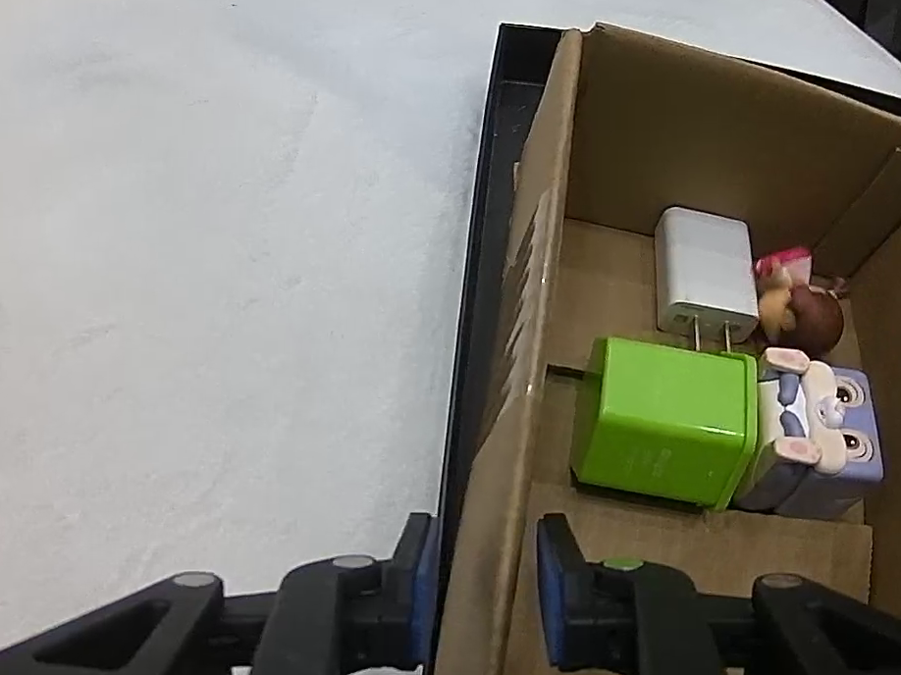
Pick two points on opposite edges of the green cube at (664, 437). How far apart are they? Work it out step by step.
Actual size ~ 4.7 cm
Edge pixels: (656, 498), (677, 347)
Size in the image = sqrt((677 - 656)**2 + (498 - 347)**2) = 152 px
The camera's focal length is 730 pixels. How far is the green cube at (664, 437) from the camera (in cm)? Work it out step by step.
Distance from the camera = focal length * actual size / size in the image = 730 * 4.7 / 152 = 22.6 cm
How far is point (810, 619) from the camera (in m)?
0.082
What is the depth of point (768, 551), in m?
0.231
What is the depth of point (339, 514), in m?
0.230
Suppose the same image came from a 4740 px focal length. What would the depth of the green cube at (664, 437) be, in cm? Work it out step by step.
Distance from the camera = focal length * actual size / size in the image = 4740 * 4.7 / 152 = 146.6 cm
